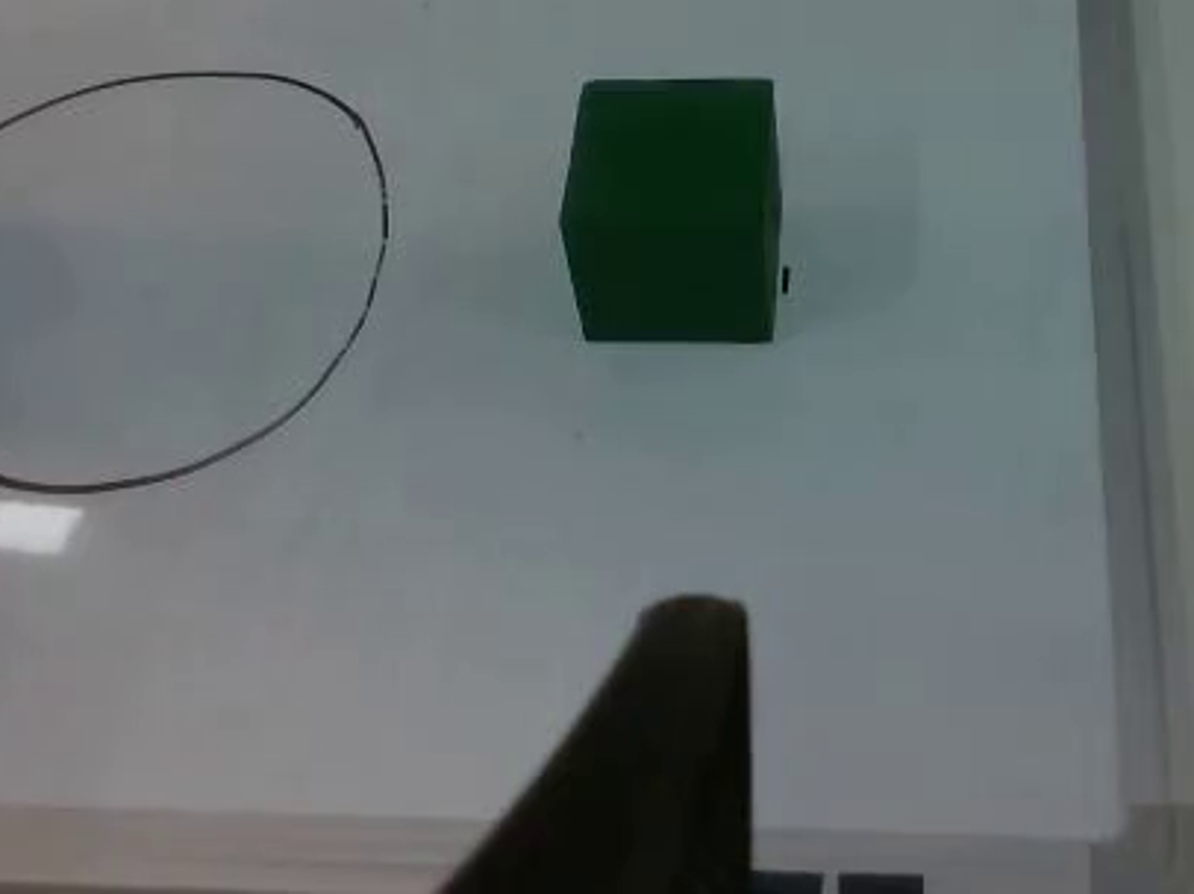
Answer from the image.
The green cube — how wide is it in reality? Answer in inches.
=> 2.0
